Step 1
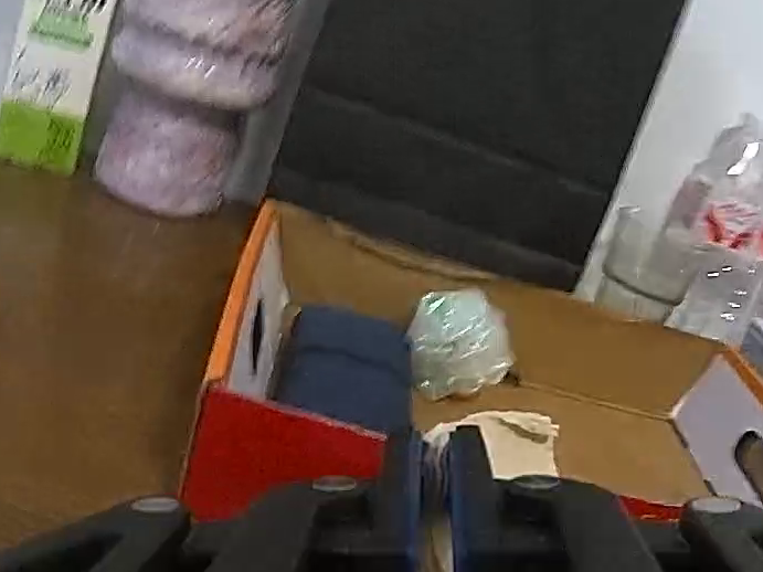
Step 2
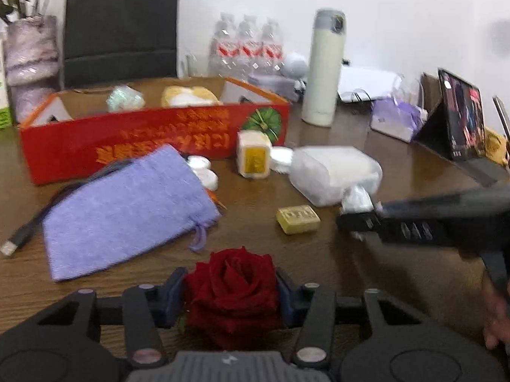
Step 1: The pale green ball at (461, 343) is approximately fifty-eight millimetres in width.
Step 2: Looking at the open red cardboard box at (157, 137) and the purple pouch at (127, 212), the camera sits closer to the purple pouch.
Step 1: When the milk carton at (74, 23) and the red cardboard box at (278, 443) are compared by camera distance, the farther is the milk carton.
